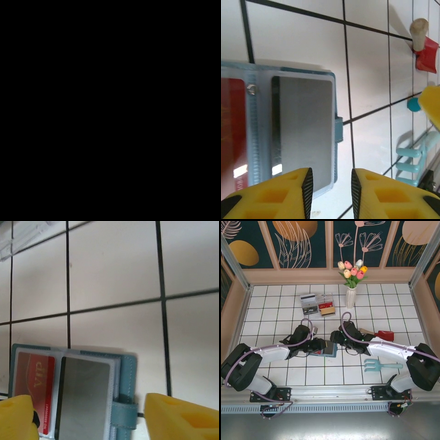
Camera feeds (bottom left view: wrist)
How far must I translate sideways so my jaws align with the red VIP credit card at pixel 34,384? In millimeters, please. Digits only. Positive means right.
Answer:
-60
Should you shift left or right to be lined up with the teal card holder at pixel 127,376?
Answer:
right
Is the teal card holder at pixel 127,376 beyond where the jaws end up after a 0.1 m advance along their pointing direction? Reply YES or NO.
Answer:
NO
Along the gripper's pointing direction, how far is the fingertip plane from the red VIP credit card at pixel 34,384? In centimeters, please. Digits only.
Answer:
9.6
